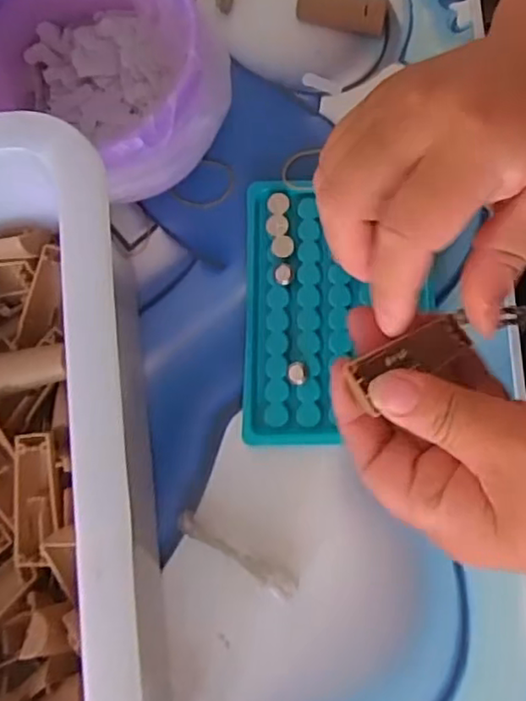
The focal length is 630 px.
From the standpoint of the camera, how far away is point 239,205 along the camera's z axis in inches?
12.98

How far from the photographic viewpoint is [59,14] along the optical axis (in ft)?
1.015

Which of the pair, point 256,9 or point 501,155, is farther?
point 256,9

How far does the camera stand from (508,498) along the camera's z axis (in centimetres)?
20.4

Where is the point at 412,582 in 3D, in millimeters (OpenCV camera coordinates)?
(70, 104, 303)

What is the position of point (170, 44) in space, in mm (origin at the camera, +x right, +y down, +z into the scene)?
(-45, -149, 295)

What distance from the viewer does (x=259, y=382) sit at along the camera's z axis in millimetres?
324

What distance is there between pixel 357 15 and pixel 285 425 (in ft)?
0.737

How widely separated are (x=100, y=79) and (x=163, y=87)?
0.039m

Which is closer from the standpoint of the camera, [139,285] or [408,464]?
[408,464]

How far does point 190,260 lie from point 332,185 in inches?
5.61

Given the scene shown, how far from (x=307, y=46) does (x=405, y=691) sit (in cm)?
32.6

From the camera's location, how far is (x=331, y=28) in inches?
13.03

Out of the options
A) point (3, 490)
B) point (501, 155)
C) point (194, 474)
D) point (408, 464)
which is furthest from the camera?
point (194, 474)

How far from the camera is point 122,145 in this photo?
25.2 cm

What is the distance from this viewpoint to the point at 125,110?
1.049ft

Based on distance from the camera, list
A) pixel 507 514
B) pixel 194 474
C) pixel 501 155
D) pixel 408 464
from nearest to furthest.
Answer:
1. pixel 501 155
2. pixel 507 514
3. pixel 408 464
4. pixel 194 474

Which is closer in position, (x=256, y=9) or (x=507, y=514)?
(x=507, y=514)

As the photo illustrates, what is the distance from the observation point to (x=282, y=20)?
0.336 meters

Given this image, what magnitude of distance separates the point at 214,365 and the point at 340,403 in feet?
0.338

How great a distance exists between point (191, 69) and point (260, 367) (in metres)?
0.146

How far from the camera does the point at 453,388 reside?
22.0 cm

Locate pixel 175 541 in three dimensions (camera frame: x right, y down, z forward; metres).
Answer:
(-0.039, 0.087, 0.325)
